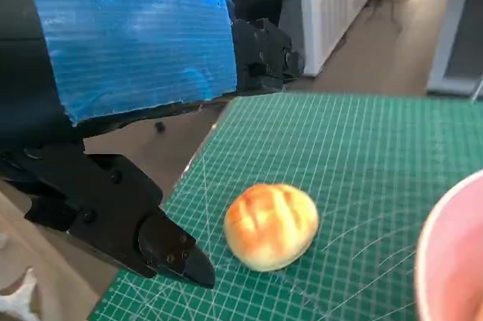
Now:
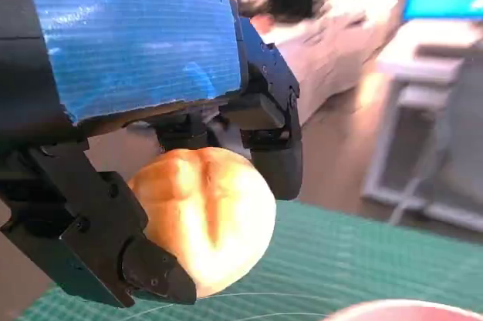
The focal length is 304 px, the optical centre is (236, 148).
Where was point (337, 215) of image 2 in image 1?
[419, 101]
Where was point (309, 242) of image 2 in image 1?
[394, 131]
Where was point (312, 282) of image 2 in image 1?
[404, 166]
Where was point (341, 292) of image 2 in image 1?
[437, 171]
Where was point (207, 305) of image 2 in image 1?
hidden
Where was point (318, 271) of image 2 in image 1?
[408, 156]
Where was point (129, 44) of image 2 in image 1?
on the gripper
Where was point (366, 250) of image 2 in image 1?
[458, 129]
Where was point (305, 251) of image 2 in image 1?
[391, 140]
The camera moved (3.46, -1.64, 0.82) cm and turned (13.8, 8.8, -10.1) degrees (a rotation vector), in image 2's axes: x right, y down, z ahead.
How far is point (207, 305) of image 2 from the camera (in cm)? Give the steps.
Match in image 1: hidden, so can't triangulate
Estimated depth ≈ 27.5 cm
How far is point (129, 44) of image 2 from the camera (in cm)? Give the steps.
Match in image 1: it moves with the camera, so can't triangulate
Estimated depth ≈ 6.2 cm
